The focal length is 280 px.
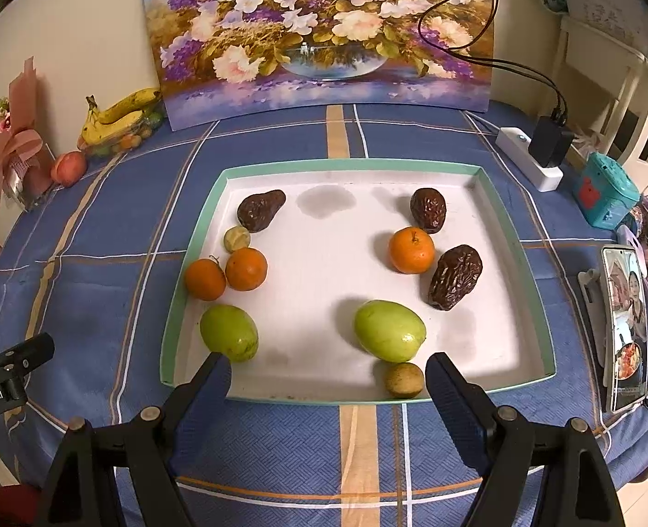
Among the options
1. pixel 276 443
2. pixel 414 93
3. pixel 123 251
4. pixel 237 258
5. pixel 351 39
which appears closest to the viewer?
pixel 276 443

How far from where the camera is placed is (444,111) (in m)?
0.409

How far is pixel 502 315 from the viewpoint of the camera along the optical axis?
20.4 centimetres

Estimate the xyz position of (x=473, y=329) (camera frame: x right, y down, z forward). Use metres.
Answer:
(0.121, 0.052, 0.200)

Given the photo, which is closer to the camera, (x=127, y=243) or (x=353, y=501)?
(x=353, y=501)

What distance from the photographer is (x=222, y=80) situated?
0.386 m

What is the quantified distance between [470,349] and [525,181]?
0.271 m

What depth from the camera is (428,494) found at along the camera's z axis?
5.25 inches

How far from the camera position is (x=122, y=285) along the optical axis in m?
0.252

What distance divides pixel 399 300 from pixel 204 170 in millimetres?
298

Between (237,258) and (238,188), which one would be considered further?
(238,188)

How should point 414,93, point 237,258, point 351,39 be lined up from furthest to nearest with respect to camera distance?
1. point 414,93
2. point 351,39
3. point 237,258

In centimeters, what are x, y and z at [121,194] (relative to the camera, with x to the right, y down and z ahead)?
(-31.2, -11.1, 34.5)

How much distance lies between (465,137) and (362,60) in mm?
205

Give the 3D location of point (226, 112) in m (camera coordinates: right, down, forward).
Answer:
(-0.173, -0.271, 0.428)

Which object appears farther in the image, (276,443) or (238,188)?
(238,188)

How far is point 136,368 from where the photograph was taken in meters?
0.200

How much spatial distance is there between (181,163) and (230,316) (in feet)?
0.962

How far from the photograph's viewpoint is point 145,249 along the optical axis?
278 mm

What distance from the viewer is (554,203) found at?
277 millimetres

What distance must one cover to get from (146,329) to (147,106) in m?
0.455

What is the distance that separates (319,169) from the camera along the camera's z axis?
11.54 inches

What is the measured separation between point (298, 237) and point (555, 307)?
0.863 feet
